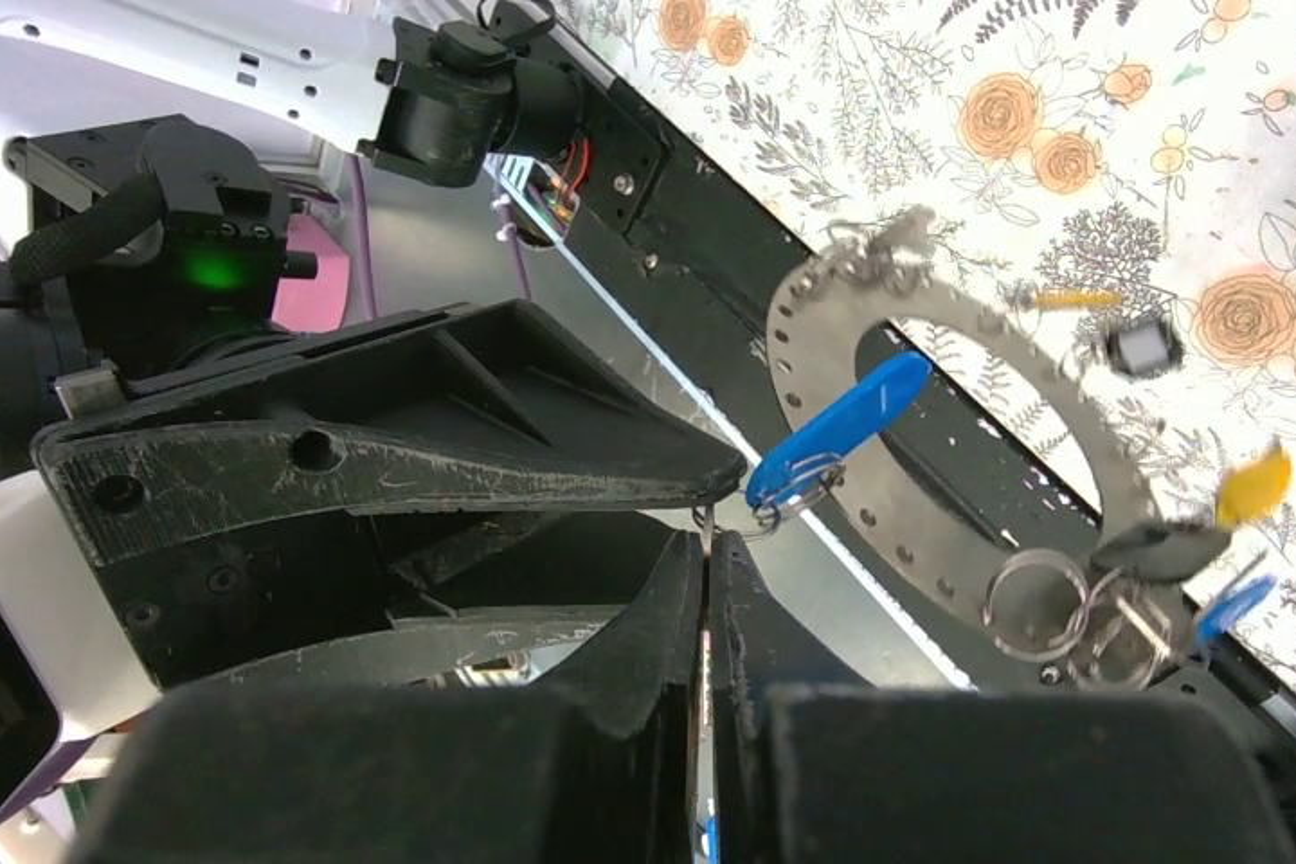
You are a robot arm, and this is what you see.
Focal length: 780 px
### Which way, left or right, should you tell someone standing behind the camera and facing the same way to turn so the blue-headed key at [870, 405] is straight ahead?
right

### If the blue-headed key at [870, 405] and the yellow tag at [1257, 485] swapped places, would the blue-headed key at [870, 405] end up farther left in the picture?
no

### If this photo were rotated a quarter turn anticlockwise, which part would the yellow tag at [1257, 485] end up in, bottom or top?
top

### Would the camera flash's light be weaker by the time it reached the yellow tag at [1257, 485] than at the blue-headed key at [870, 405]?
yes

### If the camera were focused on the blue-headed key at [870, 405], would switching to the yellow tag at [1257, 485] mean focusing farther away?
yes

